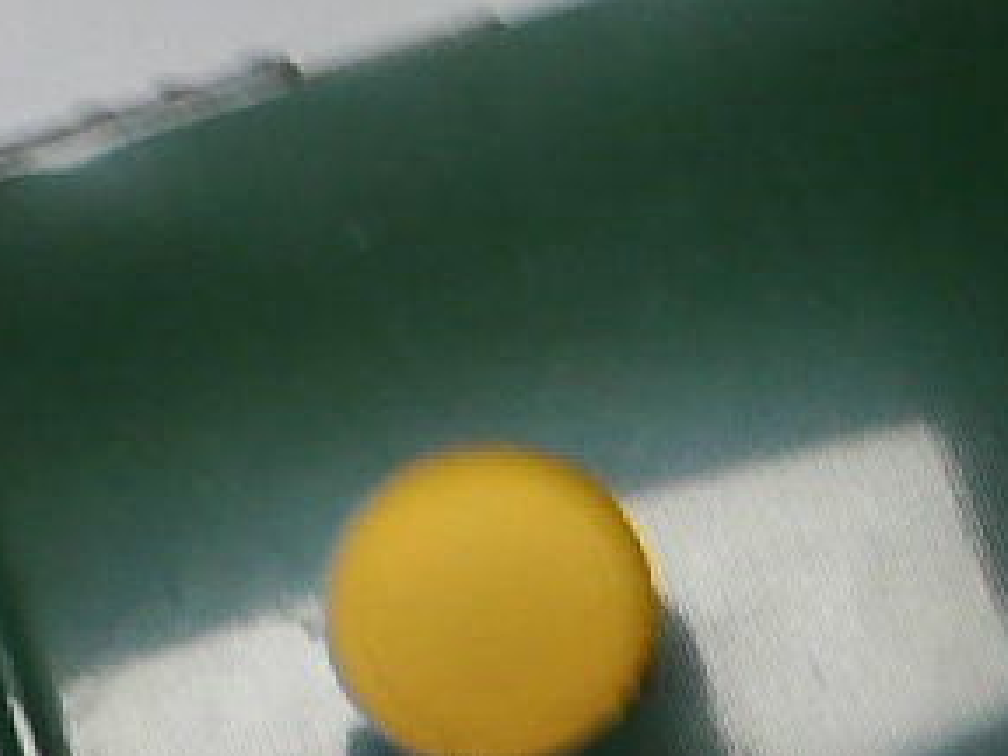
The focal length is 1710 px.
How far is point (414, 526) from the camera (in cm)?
19.3
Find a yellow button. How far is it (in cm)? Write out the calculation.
Pixel: (495, 610)
Endpoints: (327, 607), (656, 607)
Size in the image = 656 - 327 = 329 px
Actual size ≈ 3.7 cm
Distance from the camera = focal length * actual size / size in the image = 1710 * 3.7 / 329 = 19.2 cm
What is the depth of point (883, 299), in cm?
27.1
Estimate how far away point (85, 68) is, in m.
0.35
